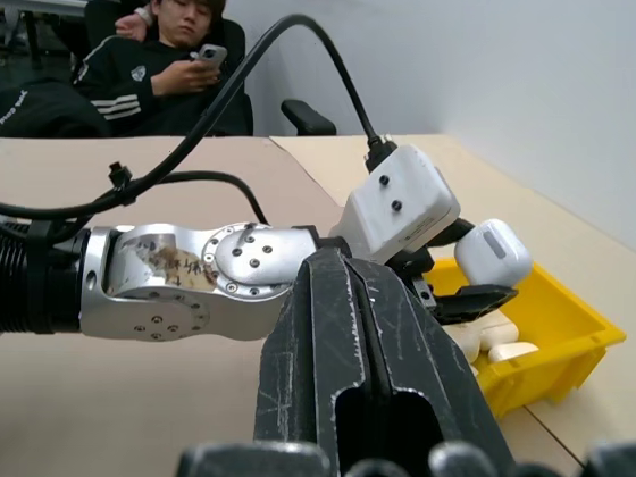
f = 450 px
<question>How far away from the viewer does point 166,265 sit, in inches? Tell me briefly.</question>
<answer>9.1 inches.</answer>
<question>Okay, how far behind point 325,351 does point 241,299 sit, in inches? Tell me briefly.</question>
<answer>Close to 6.7 inches.</answer>
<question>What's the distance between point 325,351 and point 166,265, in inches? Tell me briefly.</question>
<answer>7.3 inches</answer>
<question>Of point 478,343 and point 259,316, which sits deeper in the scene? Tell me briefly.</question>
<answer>point 478,343</answer>
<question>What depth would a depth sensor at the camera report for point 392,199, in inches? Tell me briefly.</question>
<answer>8.9 inches, roughly.</answer>
